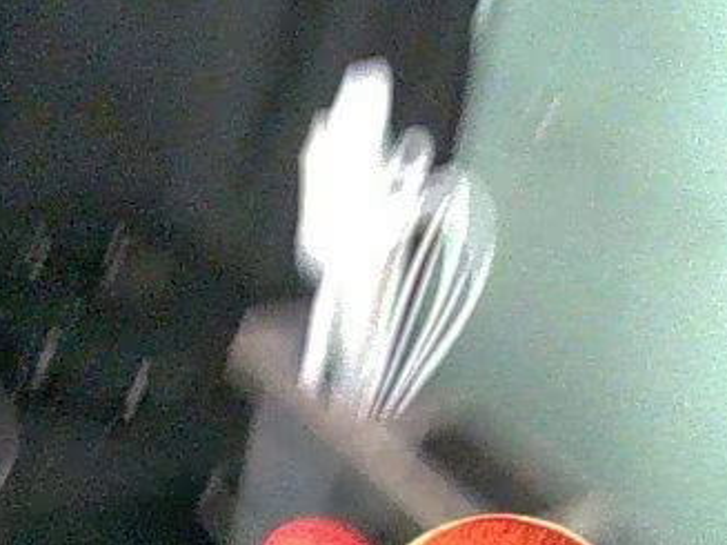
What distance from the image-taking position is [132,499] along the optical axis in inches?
19.74

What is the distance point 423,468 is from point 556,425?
69.3 cm

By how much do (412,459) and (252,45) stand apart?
0.68m

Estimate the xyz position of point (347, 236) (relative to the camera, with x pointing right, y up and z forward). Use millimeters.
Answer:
(-5, 13, 333)

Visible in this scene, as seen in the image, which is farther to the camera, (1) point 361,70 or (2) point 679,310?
(1) point 361,70

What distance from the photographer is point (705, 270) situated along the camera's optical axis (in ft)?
2.64

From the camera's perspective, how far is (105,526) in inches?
18.67

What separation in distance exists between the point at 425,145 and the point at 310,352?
2.205ft

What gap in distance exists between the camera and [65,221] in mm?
875

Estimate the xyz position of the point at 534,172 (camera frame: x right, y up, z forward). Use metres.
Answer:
(0.184, 0.106, 0.935)

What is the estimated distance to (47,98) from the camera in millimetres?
852

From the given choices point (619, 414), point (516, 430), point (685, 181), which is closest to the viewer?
point (685, 181)

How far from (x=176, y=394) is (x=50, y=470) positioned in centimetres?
12.6

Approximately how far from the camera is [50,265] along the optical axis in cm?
47.2

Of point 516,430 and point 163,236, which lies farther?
point 516,430

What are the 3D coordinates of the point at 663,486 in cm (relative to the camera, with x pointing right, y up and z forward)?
(31.1, -22.0, 86.7)

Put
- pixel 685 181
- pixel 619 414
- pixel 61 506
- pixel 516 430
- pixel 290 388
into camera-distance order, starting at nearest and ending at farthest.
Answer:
pixel 290 388 → pixel 61 506 → pixel 685 181 → pixel 619 414 → pixel 516 430

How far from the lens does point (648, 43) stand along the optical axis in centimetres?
82.1

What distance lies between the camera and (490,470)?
327 mm

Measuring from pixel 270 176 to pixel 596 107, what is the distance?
1.170ft

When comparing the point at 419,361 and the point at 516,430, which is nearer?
the point at 419,361

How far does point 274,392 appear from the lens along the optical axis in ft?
1.10

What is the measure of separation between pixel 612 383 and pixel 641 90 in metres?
0.30
